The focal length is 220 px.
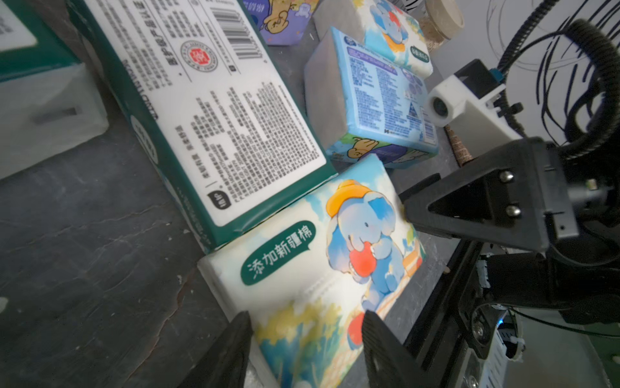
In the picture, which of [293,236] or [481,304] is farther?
[481,304]

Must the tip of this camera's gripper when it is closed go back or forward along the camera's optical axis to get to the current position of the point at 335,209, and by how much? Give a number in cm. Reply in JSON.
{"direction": "forward", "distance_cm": 3.7}

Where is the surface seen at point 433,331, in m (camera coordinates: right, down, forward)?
(0.137, 0.137, 0.235)

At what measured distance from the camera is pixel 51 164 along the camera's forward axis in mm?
117

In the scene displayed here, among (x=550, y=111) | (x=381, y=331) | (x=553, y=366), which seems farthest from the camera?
(x=550, y=111)

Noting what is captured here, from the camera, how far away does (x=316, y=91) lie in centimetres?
20.7

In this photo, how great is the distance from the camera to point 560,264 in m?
0.237

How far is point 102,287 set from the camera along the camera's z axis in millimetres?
114

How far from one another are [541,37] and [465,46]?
114 millimetres

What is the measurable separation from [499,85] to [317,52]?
158 mm

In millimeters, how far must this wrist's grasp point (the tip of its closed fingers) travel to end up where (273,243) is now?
36

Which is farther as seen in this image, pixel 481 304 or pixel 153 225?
pixel 481 304

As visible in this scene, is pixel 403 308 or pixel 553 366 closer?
pixel 403 308

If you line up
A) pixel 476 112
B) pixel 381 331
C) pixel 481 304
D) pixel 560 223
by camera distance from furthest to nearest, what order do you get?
pixel 481 304 > pixel 476 112 > pixel 560 223 > pixel 381 331

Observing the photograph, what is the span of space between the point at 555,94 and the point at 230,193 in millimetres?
602

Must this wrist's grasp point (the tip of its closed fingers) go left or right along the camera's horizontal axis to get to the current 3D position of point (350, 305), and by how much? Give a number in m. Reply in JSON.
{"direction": "right", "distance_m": 0.023}

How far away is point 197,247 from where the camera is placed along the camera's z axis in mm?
142

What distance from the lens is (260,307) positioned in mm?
99

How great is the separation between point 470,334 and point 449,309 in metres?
0.033

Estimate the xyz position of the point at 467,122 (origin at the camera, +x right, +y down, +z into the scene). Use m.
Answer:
(0.143, -0.063, 0.194)

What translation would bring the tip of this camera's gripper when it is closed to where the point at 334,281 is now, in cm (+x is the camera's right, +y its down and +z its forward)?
(1.4, -0.7, 2.4)

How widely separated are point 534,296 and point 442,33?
388 mm

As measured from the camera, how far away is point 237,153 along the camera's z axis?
110 mm

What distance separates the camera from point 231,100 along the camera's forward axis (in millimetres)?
116

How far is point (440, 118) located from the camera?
8.12 inches

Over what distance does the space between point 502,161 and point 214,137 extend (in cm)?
17.5

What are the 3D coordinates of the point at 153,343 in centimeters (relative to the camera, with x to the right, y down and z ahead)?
(-8.4, 7.5, 11.8)
